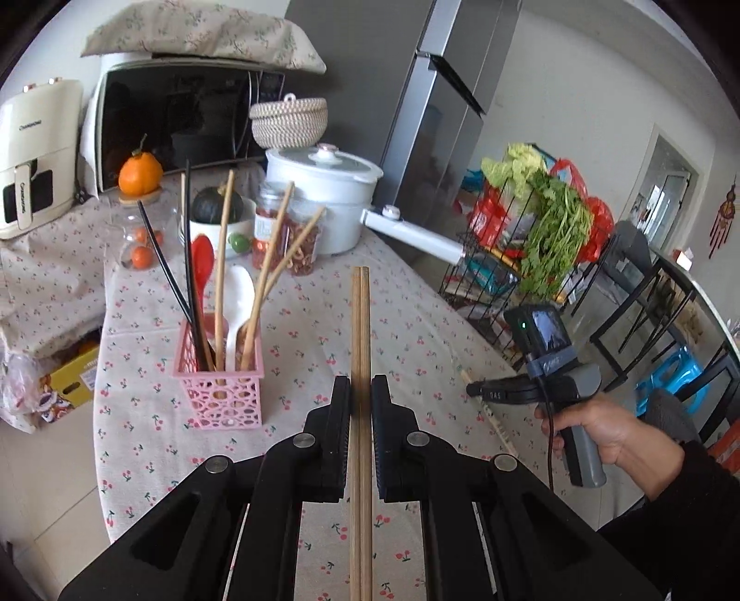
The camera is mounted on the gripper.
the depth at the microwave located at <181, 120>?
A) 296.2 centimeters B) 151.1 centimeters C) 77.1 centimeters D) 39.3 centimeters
D)
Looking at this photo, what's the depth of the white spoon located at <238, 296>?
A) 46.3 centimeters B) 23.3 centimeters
B)
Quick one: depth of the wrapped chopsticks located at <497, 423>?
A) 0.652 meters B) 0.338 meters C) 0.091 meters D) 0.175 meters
B)
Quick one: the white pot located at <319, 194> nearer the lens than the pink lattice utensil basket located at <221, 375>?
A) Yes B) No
B)
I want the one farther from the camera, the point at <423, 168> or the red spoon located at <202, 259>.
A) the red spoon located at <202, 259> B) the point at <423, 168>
B)
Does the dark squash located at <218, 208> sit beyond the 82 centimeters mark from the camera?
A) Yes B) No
B)
